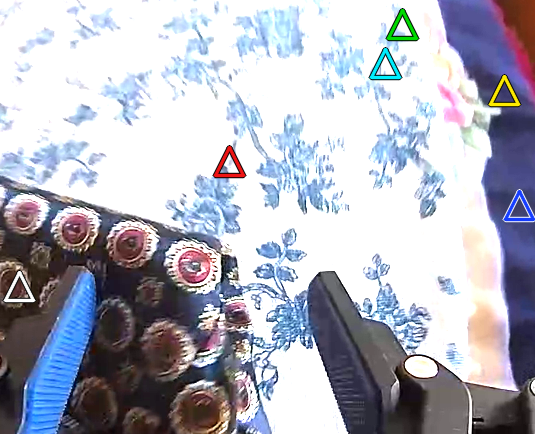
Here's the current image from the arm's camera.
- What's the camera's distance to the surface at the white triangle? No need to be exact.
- 12 centimetres
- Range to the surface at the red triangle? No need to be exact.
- 19 centimetres
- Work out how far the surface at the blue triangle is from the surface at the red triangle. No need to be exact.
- 48 centimetres
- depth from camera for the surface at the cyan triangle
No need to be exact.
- 24 centimetres
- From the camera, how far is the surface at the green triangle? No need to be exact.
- 26 centimetres
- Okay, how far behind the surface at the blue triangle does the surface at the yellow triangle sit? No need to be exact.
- 13 centimetres
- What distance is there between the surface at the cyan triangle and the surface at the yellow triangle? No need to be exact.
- 54 centimetres
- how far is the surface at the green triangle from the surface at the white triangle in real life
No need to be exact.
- 26 centimetres
